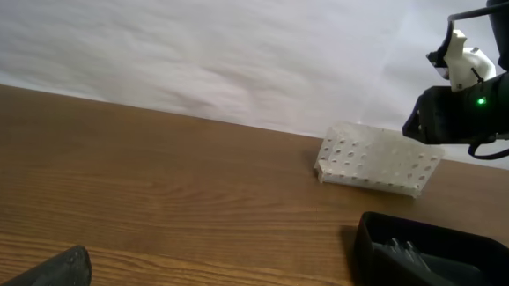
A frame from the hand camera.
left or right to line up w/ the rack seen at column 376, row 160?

right

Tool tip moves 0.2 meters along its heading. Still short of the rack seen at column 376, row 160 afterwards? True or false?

True

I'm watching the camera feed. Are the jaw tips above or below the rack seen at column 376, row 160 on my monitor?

Below

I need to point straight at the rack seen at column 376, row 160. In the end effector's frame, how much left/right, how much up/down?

0.221 meters to the right; 0.136 meters down

